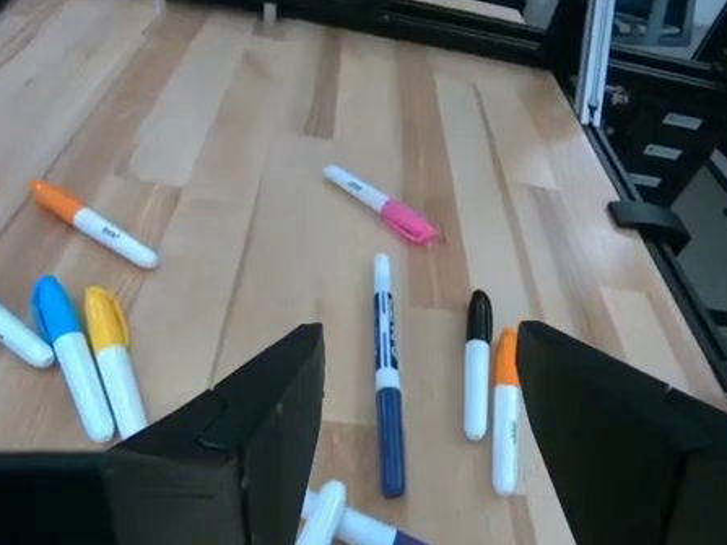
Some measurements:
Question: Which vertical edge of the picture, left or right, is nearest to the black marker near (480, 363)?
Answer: right

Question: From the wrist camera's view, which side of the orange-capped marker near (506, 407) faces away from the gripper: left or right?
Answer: right

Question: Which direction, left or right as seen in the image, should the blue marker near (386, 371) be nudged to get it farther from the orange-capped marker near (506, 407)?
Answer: left

